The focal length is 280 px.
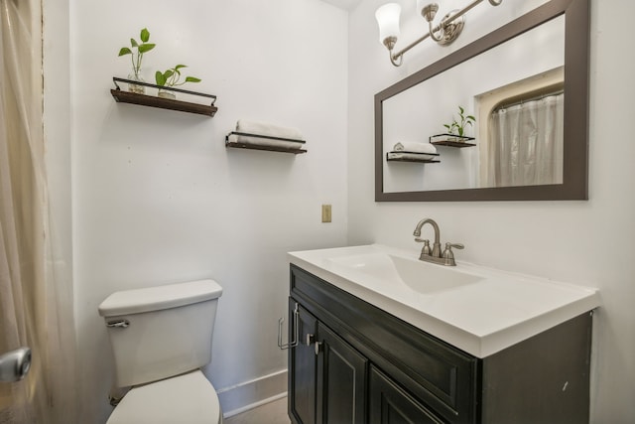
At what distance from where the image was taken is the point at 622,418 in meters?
0.73

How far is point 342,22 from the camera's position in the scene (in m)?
1.85

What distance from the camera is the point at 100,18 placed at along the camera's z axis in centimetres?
122

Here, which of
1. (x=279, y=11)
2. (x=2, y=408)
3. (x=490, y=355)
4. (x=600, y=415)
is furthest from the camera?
(x=279, y=11)

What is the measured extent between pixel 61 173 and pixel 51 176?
0.24 ft

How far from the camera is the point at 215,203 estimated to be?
148cm

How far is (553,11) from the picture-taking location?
84 centimetres

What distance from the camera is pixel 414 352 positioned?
661 millimetres

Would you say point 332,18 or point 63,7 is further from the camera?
point 332,18

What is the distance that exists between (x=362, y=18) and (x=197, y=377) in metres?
2.16

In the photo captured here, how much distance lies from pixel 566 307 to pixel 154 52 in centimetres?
183

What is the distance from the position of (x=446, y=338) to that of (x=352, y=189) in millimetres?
1336

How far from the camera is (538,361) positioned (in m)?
0.62

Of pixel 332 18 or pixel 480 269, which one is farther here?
pixel 332 18

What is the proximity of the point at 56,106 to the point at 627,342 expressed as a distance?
197 centimetres

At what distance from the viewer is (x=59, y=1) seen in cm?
107

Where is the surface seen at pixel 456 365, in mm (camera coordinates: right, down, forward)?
(284, 313, 560)

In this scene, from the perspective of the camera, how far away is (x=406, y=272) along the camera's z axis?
1.20 metres

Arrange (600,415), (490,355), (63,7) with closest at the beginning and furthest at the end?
(490,355), (600,415), (63,7)

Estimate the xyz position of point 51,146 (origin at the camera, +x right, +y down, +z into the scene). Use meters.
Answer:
(-0.98, -0.24, 1.02)

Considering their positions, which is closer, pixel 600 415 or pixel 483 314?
pixel 483 314

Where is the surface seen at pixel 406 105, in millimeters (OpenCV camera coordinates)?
(454, -542, 1406)

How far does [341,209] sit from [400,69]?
0.89 meters
